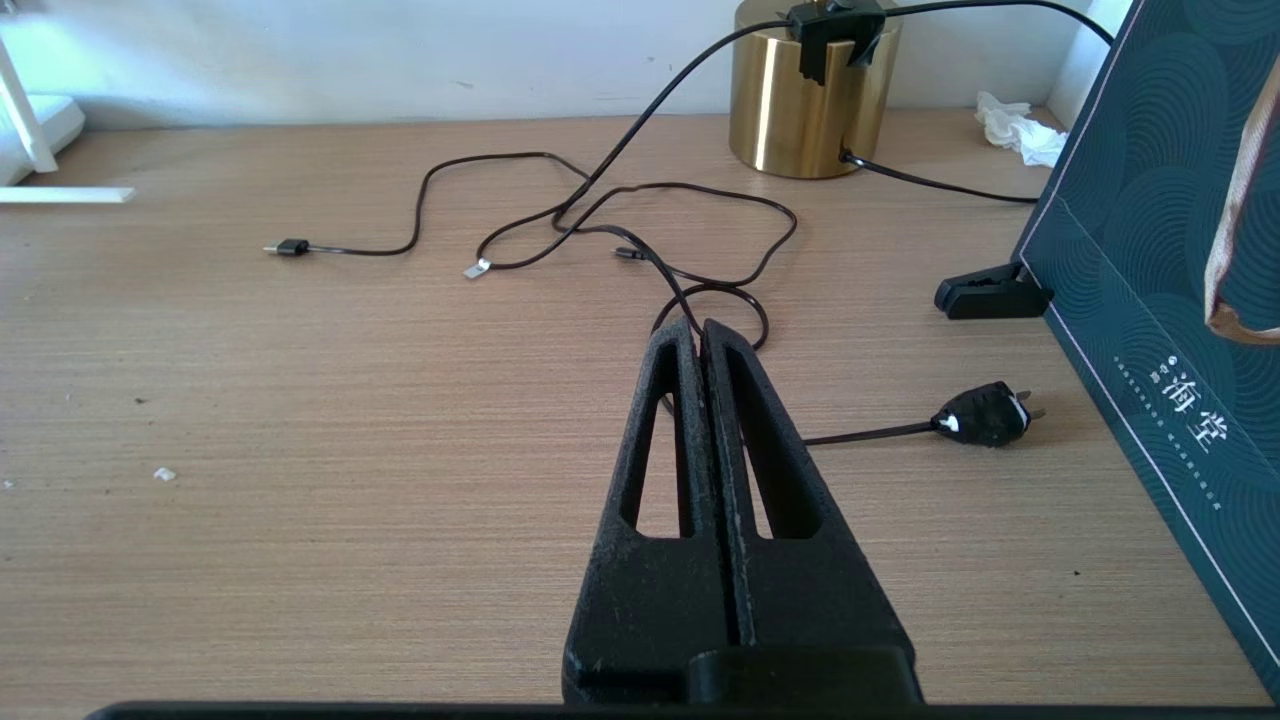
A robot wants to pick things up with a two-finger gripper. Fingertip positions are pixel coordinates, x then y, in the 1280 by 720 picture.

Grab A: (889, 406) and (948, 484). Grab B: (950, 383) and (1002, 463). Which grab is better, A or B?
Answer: B

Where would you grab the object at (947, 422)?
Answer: [[948, 388], [1012, 461]]

